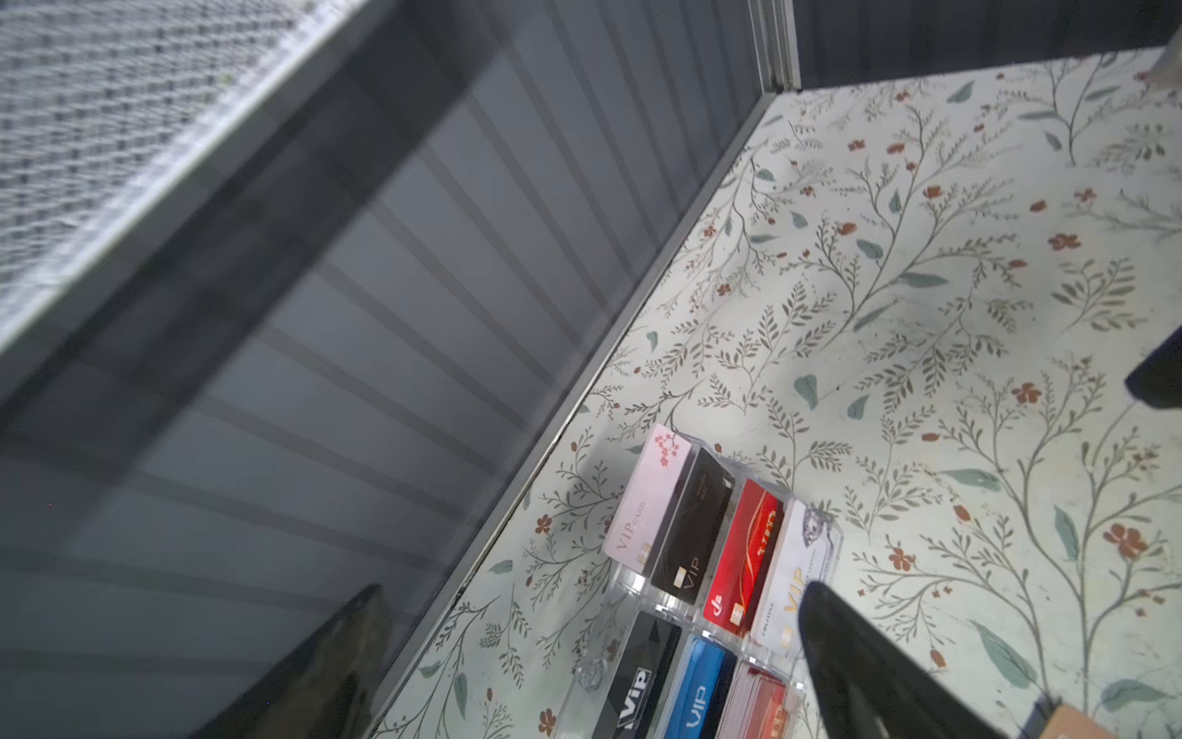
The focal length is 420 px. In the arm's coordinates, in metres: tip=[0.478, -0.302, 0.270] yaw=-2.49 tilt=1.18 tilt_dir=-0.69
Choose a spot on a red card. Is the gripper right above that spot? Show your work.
Red card: pixel (740, 573)
Where the gripper would land: (768, 668)
Gap right in the picture ≈ -0.001 m
Gap up in the picture ≈ 0.046 m
Picture right, in the arm's axes = (cos(yaw), sin(yaw)) = (cos(-2.49), sin(-2.49)) = (-0.795, -0.606)
Picture up, in the arm's axes = (-sin(yaw), cos(yaw)) = (0.606, -0.795)
Move = gap right * picture right + gap up * picture up = -0.001 * (-0.795, -0.606) + 0.046 * (0.606, -0.795) = (0.029, -0.036) m
Goal = tip + move = (0.478, -0.302) + (0.029, -0.036) = (0.507, -0.338) m
Length of the move = sqrt(0.029^2 + (-0.036)^2) = 0.046 m
Lined up (within 0.02 m)? 0.046 >= 0.02, so no
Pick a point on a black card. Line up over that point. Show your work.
Black card: pixel (691, 524)
Where the gripper would land: (768, 668)
Gap right in the picture ≈ -0.022 m
Gap up in the picture ≈ 0.072 m
Picture right, in the arm's axes = (cos(yaw), sin(yaw)) = (cos(-2.49), sin(-2.49)) = (-0.795, -0.606)
Picture up, in the arm's axes = (-sin(yaw), cos(yaw)) = (0.606, -0.795)
Move = gap right * picture right + gap up * picture up = -0.022 * (-0.795, -0.606) + 0.072 * (0.606, -0.795) = (0.061, -0.044) m
Goal = tip + move = (0.478, -0.302) + (0.061, -0.044) = (0.539, -0.346) m
Length of the move = sqrt(0.061^2 + (-0.044)^2) = 0.075 m
Already lined up (within 0.02 m)? 0.075 >= 0.02, so no
